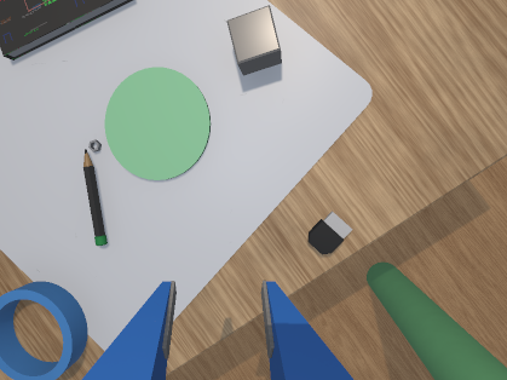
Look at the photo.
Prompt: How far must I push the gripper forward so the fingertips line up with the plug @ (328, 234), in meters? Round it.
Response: Approximately 0.10 meters.

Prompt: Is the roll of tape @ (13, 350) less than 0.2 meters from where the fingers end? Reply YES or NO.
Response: NO.

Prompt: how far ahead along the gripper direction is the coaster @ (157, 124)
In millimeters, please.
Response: Approximately 181 millimeters.

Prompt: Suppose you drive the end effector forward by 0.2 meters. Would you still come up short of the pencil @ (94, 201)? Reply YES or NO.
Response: NO.

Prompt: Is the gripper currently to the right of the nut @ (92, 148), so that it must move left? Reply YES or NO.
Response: YES.

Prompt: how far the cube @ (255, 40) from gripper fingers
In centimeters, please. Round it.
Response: Approximately 18 centimeters.

